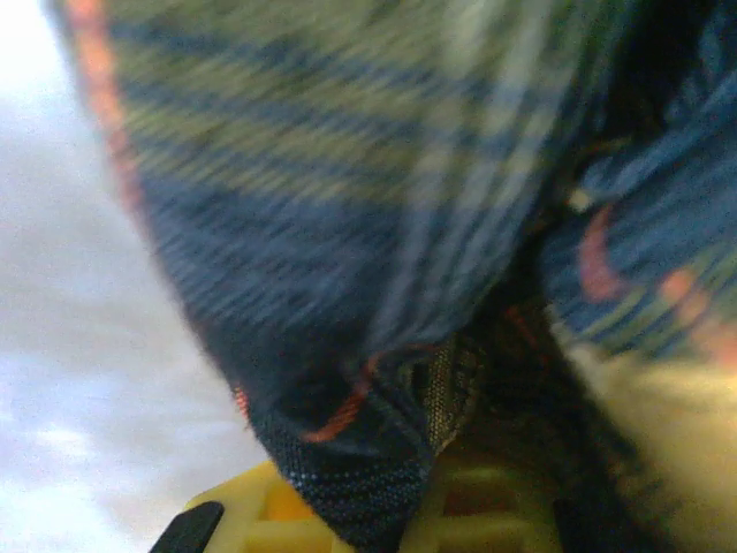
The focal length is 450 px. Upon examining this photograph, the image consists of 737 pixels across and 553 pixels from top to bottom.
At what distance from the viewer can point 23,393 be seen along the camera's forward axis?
3.59 inches

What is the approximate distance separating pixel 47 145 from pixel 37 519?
0.081 metres

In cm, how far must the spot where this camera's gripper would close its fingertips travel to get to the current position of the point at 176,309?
5.3

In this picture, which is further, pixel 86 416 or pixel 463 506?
pixel 86 416

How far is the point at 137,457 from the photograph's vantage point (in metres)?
0.107

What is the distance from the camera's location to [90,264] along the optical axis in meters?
0.091

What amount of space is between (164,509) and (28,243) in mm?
73

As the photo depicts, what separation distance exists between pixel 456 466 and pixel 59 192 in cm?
8.7

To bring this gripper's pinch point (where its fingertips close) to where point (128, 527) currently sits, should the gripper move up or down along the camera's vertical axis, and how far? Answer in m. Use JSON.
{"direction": "down", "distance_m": 0.025}

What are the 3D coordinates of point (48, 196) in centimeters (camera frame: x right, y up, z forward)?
(-6.0, 1.6, 8.4)

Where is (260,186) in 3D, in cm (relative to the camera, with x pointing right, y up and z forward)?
(-1.2, 1.0, 5.0)

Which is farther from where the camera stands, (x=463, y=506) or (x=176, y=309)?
(x=176, y=309)

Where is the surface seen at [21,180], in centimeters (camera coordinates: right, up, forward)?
(-6.3, 1.8, 8.1)

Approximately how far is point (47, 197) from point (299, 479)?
0.233 feet

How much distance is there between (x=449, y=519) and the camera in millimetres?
59

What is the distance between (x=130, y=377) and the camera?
0.101 meters

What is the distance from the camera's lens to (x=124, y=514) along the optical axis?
0.359 ft

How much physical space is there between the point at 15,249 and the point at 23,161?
0.016 metres

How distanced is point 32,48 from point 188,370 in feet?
0.228

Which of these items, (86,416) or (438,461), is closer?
(438,461)

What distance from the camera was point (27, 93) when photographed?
0.257ft

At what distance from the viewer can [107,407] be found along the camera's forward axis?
3.94 inches

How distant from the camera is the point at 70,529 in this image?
104 mm

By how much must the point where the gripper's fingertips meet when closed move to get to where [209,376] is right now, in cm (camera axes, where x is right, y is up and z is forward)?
(-4.0, 1.2, 1.7)
